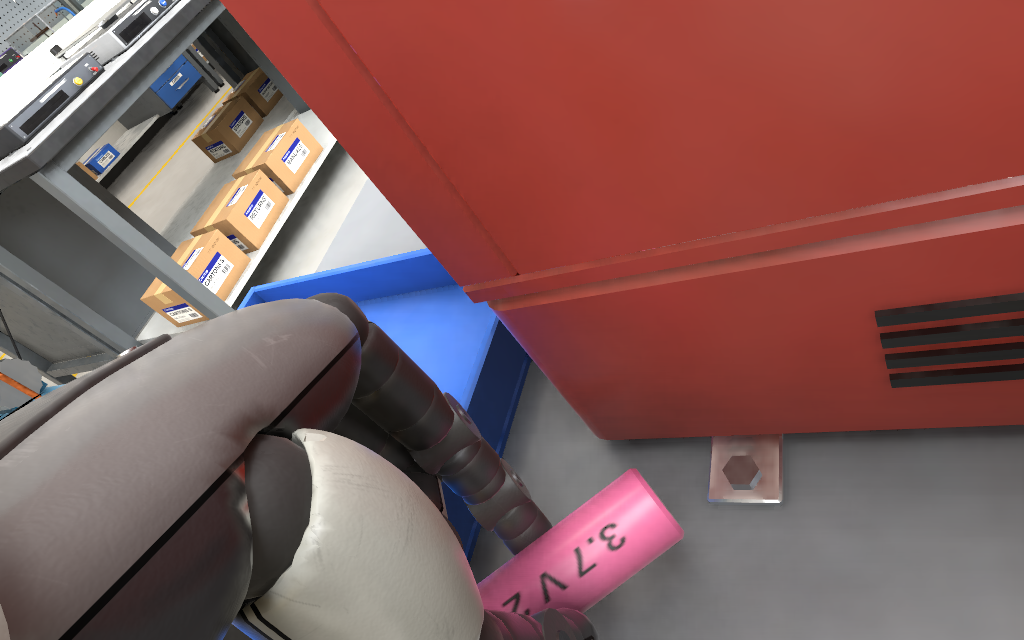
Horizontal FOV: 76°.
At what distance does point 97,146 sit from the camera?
5.094 metres

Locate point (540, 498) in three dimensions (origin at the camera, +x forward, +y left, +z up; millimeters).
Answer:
(195, -9, -53)

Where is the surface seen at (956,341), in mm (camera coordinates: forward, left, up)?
(121, -82, -4)

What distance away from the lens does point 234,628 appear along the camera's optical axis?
0.351ft

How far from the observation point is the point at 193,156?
4.347 metres

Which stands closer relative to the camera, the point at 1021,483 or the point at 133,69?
the point at 1021,483

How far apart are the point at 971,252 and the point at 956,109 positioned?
0.094 ft

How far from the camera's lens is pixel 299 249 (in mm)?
2532

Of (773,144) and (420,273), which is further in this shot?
(420,273)

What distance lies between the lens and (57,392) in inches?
2.79

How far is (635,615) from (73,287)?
2.598m

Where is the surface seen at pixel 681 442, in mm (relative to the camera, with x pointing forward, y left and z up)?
(183, -47, -34)

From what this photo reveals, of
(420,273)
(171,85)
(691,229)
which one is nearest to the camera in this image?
(691,229)

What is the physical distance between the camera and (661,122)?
0.331ft

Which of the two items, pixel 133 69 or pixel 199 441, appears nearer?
pixel 199 441

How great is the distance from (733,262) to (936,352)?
0.143ft

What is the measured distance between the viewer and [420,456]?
0.139 metres

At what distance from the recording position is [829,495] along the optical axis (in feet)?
0.507

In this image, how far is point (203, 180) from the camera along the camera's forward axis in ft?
10.379

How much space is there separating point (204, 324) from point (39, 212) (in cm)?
262.4

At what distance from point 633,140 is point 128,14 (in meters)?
2.296

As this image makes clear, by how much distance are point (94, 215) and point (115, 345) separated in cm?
75.7

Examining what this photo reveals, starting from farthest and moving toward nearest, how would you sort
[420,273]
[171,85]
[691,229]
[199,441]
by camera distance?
[171,85]
[420,273]
[691,229]
[199,441]
